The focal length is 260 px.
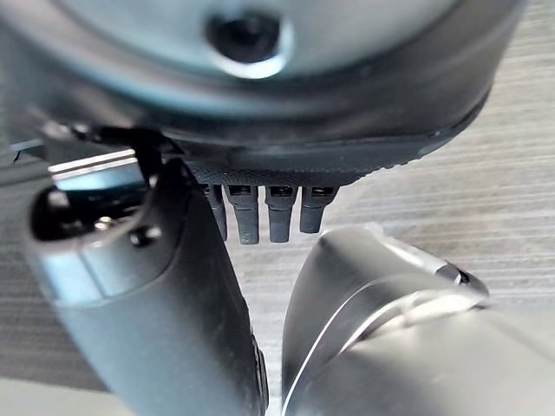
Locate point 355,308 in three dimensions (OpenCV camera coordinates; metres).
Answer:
(0.042, 0.049, 0.140)

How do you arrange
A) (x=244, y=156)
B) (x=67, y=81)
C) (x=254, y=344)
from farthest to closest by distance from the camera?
(x=254, y=344) → (x=244, y=156) → (x=67, y=81)

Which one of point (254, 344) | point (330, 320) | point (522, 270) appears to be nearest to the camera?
point (254, 344)

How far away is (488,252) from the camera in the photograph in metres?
0.543

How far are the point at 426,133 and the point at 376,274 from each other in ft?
0.390

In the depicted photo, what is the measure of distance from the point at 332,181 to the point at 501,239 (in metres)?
0.627

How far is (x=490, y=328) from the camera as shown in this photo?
113mm

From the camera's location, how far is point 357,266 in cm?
17.6

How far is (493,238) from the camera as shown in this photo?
539 millimetres

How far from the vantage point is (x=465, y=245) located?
54.9 centimetres

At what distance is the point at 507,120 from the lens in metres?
0.530

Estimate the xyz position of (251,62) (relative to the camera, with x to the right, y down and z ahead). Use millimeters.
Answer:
(-4, -26, 44)

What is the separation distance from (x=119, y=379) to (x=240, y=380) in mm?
33

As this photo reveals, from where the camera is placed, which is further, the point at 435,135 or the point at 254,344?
the point at 254,344

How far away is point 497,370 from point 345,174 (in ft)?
0.285

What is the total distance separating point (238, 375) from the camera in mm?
77

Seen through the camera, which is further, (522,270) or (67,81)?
(522,270)

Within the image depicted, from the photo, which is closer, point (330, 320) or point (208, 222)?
point (208, 222)

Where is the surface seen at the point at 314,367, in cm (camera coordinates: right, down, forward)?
(1.8, 7.4, 12.9)

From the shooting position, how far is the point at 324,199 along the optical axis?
136mm

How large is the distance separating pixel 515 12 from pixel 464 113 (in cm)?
2.0

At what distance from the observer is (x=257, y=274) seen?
0.629 m

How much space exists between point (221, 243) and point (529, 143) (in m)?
0.708
